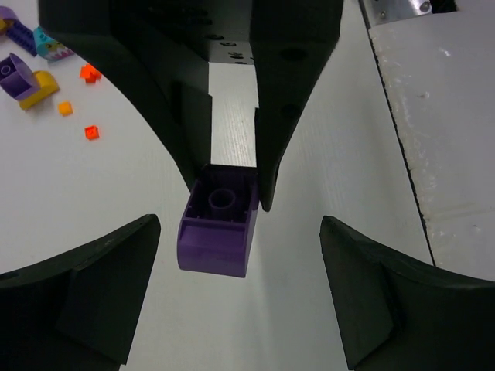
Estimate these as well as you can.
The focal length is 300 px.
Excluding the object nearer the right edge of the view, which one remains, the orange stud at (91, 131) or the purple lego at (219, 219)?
The orange stud

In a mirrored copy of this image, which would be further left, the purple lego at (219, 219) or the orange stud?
The purple lego

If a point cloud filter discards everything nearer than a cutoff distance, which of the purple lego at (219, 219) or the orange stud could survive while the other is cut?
The orange stud

